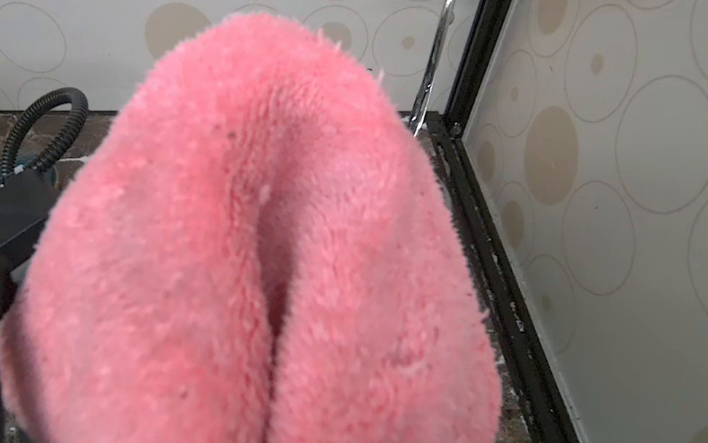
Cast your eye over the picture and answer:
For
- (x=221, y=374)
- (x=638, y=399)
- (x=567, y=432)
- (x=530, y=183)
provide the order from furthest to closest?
(x=530, y=183), (x=567, y=432), (x=638, y=399), (x=221, y=374)

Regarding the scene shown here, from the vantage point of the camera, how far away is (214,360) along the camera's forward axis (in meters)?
0.072

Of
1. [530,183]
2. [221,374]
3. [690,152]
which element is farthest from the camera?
[530,183]

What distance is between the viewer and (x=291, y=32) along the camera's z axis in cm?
8.7

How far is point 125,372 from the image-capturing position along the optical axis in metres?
0.069

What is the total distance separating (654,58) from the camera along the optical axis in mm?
459

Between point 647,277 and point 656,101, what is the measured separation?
0.139 meters

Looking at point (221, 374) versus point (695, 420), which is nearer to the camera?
point (221, 374)

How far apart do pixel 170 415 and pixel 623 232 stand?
0.506 metres

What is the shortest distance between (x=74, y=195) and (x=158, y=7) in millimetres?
667

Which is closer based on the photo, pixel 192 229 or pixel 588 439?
pixel 192 229

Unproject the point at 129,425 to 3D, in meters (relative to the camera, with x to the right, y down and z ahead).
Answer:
(-0.033, 0.028, 0.068)

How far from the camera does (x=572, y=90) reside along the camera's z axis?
1.851ft

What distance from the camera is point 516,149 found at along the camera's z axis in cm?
68.3

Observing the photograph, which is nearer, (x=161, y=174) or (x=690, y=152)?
(x=161, y=174)

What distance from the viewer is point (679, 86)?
43.6cm

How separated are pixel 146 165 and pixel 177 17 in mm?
669

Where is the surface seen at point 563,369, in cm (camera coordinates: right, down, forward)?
(21.7, 14.8, 59.1)

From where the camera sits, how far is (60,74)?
2.231 ft

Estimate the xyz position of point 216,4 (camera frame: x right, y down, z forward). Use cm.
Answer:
(-19.4, -28.2, 64.7)

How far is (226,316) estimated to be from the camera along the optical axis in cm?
7.5

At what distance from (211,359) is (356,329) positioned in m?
0.023

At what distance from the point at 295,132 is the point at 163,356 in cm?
4.1
